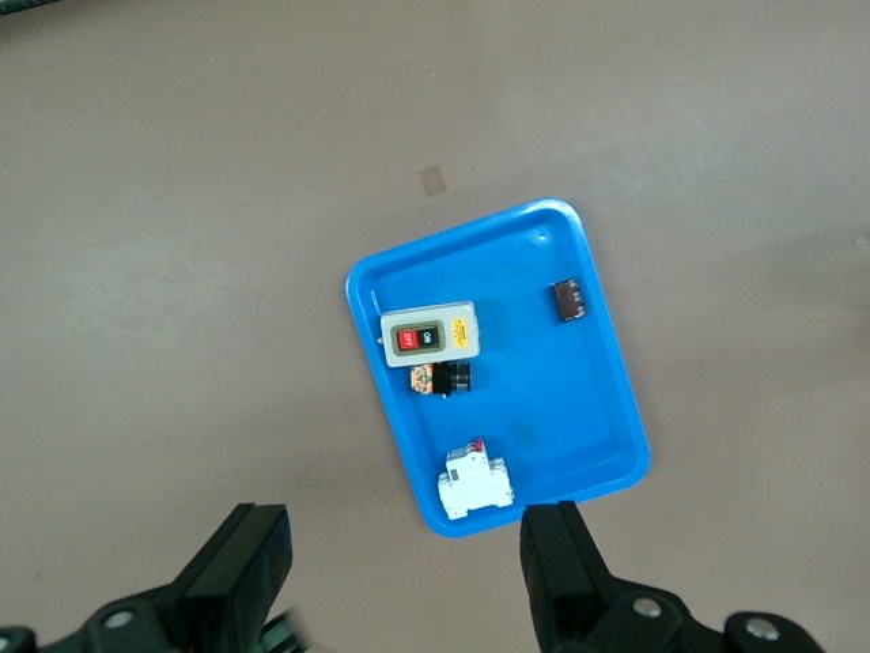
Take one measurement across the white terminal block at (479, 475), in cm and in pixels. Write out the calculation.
Actual span ≈ 7.8 cm
Edges: (438, 488), (506, 468)
Span in pixels = sqrt((506 - 438)^2 + (488 - 468)^2) = 71 px
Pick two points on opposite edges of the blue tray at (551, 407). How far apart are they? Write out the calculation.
Actual span ≈ 26.2 cm
Edges: (385, 409), (613, 333)
Span in pixels = sqrt((613 - 385)^2 + (409 - 333)^2) = 240 px
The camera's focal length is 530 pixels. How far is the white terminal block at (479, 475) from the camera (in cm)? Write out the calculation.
Distance = focal length * actual span / span in pixels = 530 * 7.8 / 71 = 58.2 cm
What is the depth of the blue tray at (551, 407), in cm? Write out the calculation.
Distance = focal length * actual span / span in pixels = 530 * 26.2 / 240 = 57.9 cm
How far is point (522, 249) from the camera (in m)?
0.587
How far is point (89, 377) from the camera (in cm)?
62.9
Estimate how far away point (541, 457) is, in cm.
61.4
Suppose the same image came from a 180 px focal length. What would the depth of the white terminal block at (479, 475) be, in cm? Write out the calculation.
Distance = focal length * actual span / span in pixels = 180 * 7.8 / 71 = 19.8 cm
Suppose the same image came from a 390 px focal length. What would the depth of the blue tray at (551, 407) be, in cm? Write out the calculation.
Distance = focal length * actual span / span in pixels = 390 * 26.2 / 240 = 42.6 cm
